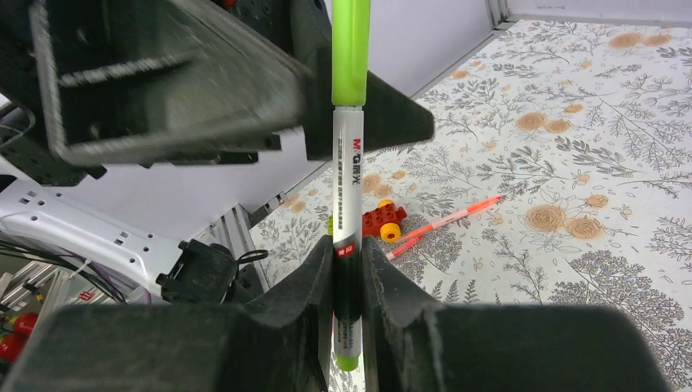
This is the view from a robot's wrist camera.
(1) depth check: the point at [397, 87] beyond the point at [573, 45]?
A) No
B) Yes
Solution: B) Yes
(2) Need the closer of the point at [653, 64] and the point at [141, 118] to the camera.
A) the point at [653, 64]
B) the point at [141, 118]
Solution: B) the point at [141, 118]
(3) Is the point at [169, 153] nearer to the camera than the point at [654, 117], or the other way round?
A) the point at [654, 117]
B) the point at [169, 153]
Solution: B) the point at [169, 153]
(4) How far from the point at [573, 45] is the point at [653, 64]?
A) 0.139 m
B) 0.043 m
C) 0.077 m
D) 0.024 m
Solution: A) 0.139 m
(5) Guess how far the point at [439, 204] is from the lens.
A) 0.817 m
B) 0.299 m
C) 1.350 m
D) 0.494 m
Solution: D) 0.494 m
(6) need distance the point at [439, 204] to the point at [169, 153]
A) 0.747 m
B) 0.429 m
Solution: B) 0.429 m
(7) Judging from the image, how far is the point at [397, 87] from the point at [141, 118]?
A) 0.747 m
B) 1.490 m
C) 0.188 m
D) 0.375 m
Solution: A) 0.747 m
